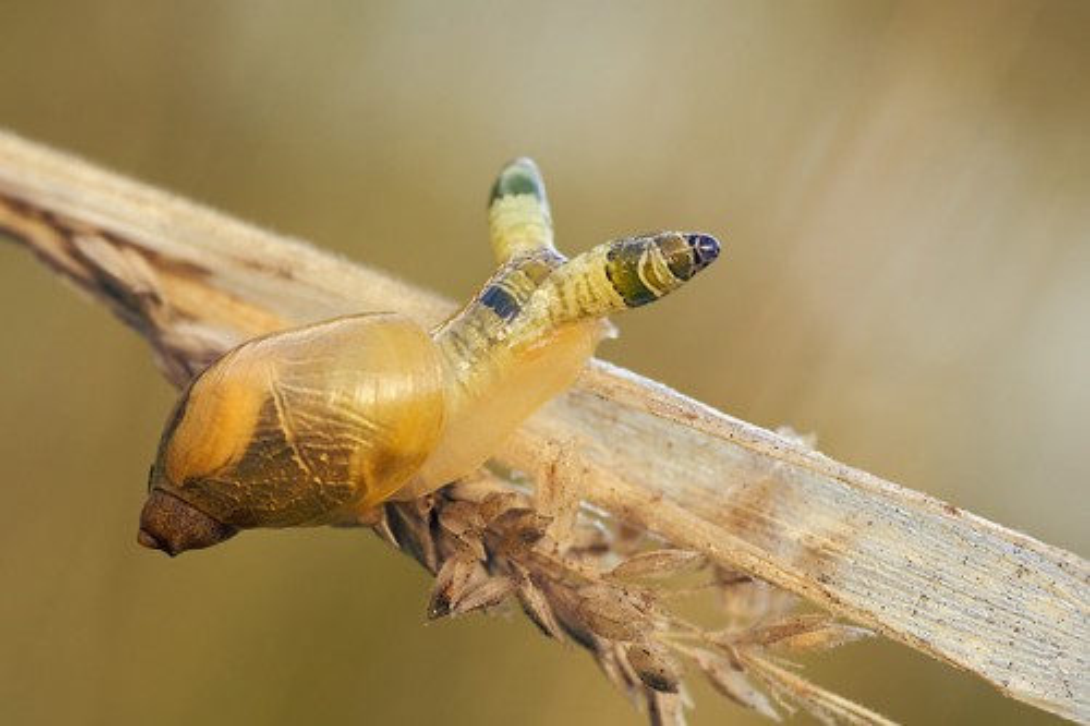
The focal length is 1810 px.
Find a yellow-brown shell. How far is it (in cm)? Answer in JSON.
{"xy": [299, 428], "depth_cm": 6.7}
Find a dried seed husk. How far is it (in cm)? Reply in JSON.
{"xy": [657, 565], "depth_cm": 6.6}
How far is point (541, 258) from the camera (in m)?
0.07
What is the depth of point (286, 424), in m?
0.07
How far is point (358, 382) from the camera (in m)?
0.07
